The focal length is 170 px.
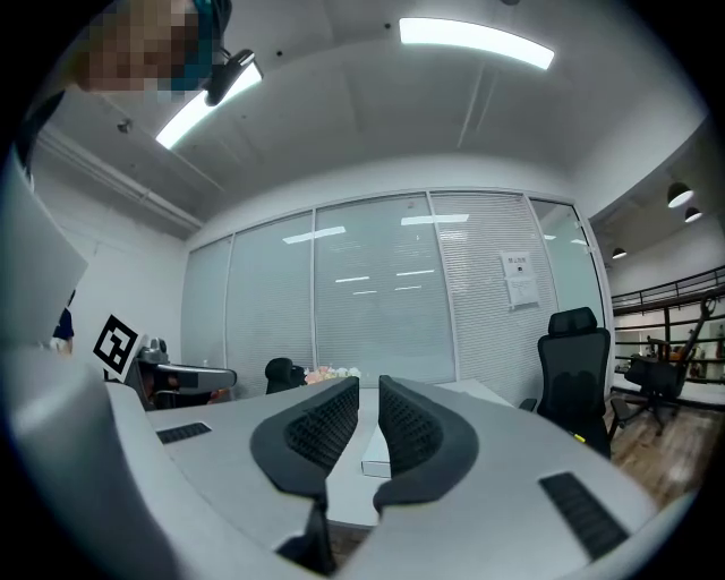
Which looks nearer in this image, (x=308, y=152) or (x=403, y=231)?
(x=403, y=231)

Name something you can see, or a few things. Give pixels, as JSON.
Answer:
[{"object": "binder", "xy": [376, 459]}]

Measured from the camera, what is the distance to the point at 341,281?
4.772ft

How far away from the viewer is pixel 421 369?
1.22 meters

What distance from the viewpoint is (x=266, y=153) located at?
1.99 m

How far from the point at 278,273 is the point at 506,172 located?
2.78 meters

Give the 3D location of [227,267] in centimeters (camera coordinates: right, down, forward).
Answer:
(-161.5, -26.4, 168.9)

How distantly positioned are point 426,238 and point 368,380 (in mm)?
1278

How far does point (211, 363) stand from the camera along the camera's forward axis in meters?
1.50

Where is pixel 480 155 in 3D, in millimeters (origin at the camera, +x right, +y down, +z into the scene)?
(1395, -1626, 1521)

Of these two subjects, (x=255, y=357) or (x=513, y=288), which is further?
(x=255, y=357)

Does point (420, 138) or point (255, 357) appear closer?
point (255, 357)

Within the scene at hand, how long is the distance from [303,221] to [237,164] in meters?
1.95

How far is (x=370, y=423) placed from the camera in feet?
2.38

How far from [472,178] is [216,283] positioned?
10.276 ft

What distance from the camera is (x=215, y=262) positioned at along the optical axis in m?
1.75

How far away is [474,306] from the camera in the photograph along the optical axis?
4.108 ft

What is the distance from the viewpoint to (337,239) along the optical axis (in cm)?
154.0
